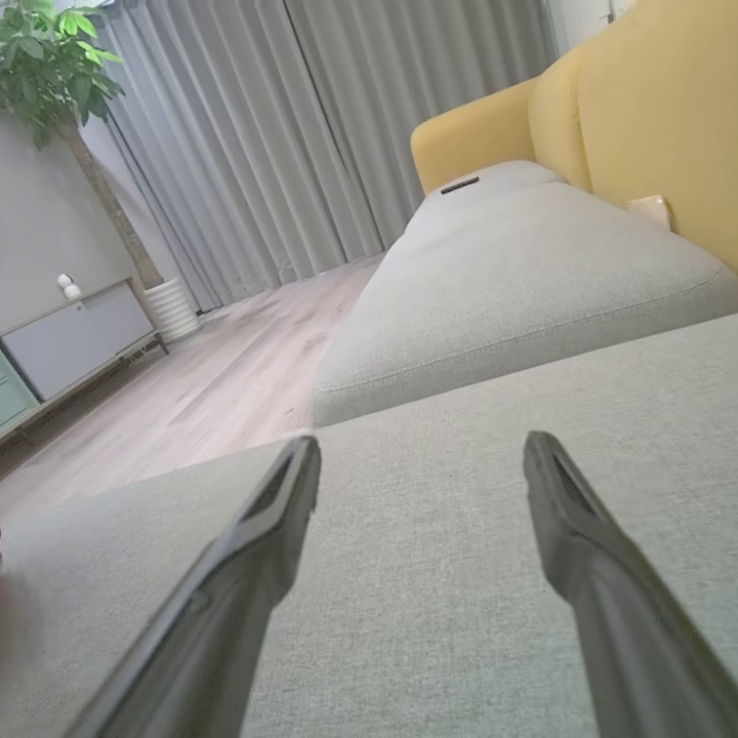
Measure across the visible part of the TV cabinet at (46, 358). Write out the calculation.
Actual span ≈ 37.0 cm
Endpoints: (26, 321), (67, 396)
Span in the image = √((67 − 26)² + (396 − 321)²) = 85 px
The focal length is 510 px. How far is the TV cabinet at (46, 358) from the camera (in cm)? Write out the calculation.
Distance = focal length × actual span ÷ span in the image = 510 × 37.0 ÷ 85 = 222.0 cm
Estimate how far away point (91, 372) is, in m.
2.495
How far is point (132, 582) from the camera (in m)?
0.316
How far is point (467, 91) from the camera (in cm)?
323.6
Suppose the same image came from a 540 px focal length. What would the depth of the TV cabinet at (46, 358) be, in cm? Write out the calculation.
Distance = focal length × actual span ÷ span in the image = 540 × 37.0 ÷ 85 = 235.1 cm
